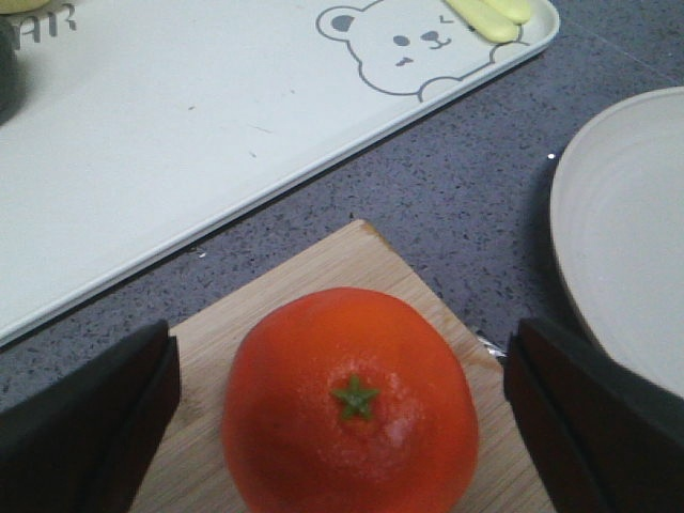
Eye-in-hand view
What's the distance from my viewpoint to pixel (539,161)?
A. 50.0 cm
B. 26.2 cm
B
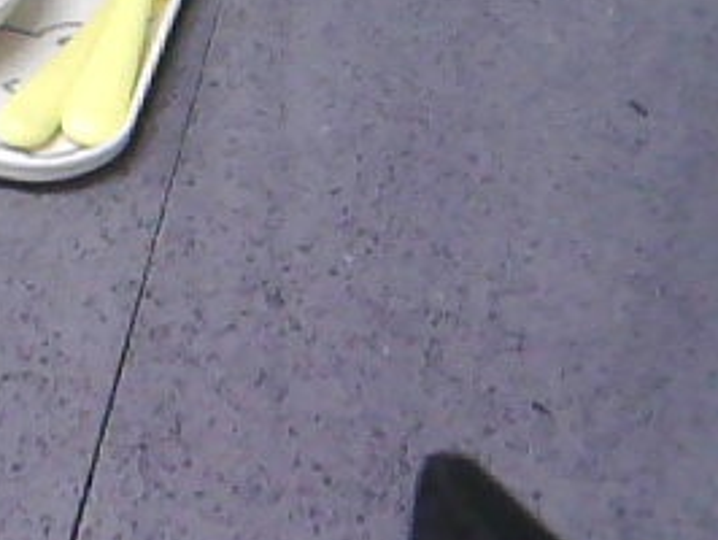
What's the distance from my viewpoint to pixel (471,430)?
A. 5.2 cm
B. 20.1 cm
C. 10.2 cm
D. 39.3 cm
D
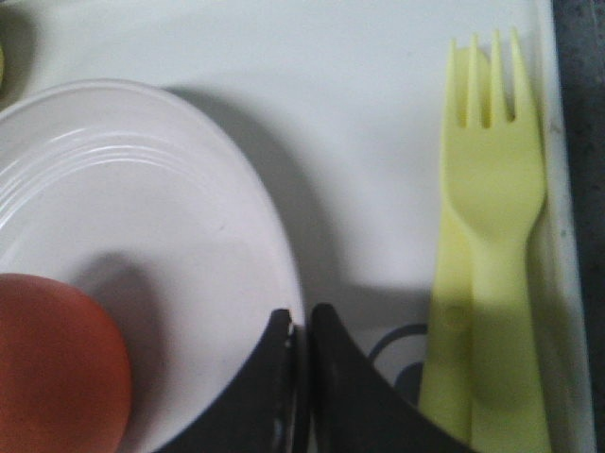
What's the distance from my viewpoint to pixel (164,416)?
A. 50.8 cm
B. 95.1 cm
C. 27.2 cm
D. 14.5 cm
D
